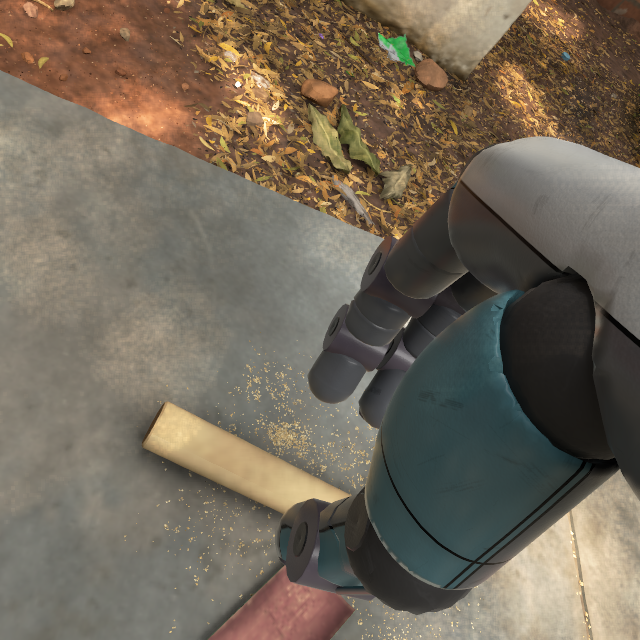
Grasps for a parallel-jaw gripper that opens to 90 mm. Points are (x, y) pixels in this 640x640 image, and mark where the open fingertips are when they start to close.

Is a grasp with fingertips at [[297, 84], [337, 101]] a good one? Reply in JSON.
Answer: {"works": true}

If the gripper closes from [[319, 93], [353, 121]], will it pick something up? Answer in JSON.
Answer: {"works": false, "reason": "finger_hits_object"}

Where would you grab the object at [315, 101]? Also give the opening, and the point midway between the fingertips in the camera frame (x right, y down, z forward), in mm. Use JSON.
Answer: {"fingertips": [[299, 79], [333, 108]], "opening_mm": 89, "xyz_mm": [-8, -452, 1205]}

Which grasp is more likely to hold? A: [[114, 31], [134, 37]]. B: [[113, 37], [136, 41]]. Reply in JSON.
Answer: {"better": "A", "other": "slips"}

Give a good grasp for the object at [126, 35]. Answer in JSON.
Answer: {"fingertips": [[112, 31], [135, 36]]}

